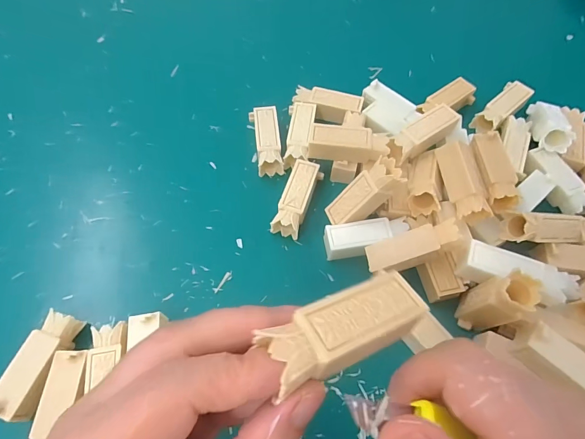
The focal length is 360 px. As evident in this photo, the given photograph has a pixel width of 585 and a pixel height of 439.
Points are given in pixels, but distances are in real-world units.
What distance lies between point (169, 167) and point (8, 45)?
245 mm

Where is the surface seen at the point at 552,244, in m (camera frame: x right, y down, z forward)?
(0.183, 0.017, 0.251)

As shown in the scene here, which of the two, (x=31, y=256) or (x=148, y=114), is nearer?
(x=31, y=256)

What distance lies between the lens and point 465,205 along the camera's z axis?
0.818 ft

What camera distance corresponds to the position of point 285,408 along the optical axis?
4.36 inches

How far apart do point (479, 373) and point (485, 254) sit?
0.136m

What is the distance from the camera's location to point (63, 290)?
258 mm

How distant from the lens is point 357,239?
258 millimetres

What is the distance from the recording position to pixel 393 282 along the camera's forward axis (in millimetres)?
137

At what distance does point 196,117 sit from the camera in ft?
1.104

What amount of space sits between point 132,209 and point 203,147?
0.080m

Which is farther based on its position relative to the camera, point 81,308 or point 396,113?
point 396,113

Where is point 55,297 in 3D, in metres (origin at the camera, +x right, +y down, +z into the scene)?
(-0.165, 0.054, 0.255)

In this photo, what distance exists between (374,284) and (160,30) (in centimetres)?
38.4

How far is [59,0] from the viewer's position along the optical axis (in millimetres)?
417

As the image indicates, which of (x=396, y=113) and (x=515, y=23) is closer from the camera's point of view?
(x=396, y=113)

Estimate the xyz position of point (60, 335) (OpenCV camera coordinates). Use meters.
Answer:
(-0.142, 0.071, 0.224)

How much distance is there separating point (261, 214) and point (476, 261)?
0.156 meters

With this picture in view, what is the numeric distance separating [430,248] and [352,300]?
0.125 m

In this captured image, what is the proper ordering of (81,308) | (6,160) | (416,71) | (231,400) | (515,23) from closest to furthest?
1. (231,400)
2. (81,308)
3. (6,160)
4. (416,71)
5. (515,23)

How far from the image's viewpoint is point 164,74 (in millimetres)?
364

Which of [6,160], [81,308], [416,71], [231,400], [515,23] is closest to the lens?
[231,400]

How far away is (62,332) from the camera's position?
0.225m
